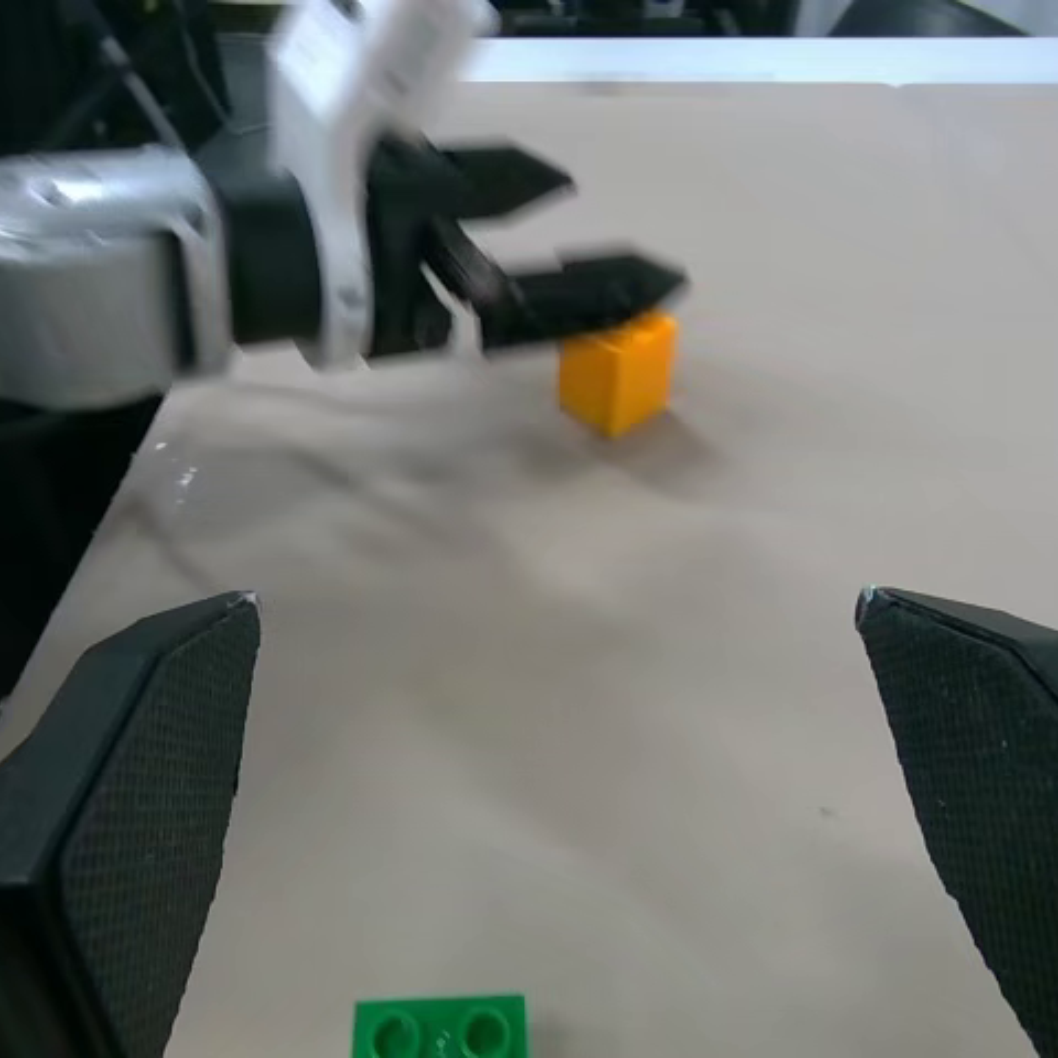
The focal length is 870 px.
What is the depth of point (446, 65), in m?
0.23
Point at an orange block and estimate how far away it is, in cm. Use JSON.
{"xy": [613, 373], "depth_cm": 29.9}
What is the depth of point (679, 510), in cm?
29.4
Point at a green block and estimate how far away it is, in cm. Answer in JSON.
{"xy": [472, 1026], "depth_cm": 15.3}
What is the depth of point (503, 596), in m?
0.27
